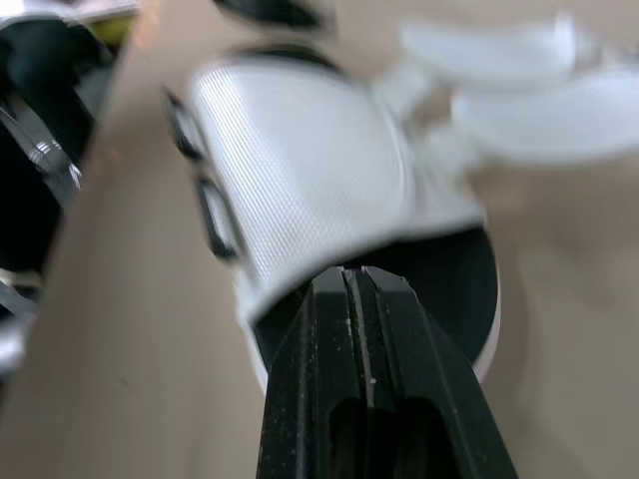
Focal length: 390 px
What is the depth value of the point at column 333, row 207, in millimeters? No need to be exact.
around 118 mm
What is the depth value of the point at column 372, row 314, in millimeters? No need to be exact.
around 69 mm
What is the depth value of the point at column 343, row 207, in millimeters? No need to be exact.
around 118 mm
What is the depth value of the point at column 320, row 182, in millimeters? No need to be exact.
around 122 mm
